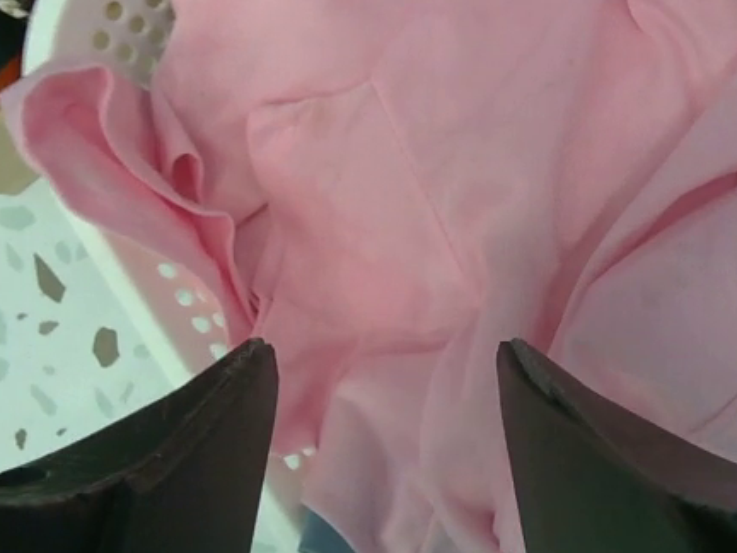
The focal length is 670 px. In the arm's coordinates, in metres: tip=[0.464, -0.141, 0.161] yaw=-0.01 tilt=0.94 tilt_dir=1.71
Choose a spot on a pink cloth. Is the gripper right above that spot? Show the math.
Pink cloth: pixel (473, 101)
Going straight down, the gripper lands at: (439, 336)
Offset right in the picture ≈ 0.014 m
Offset up in the picture ≈ 0.079 m
Picture right, in the arm's axes = (cos(yaw), sin(yaw)) = (cos(-0.01), sin(-0.01)) = (1.000, -0.010)
Picture up, in the arm's axes = (-sin(yaw), cos(yaw)) = (0.010, 1.000)
Move = offset right · picture right + offset up · picture up = 0.014 · (1.000, -0.010) + 0.079 · (0.010, 1.000) = (0.015, 0.079) m
Target = tip + move = (0.464, -0.141) + (0.015, 0.079) = (0.479, -0.062) m
Length of the move = √(0.015² + 0.079²) = 0.080 m
Lined up (within 0.02 m)? 0.080 ≥ 0.02, so no
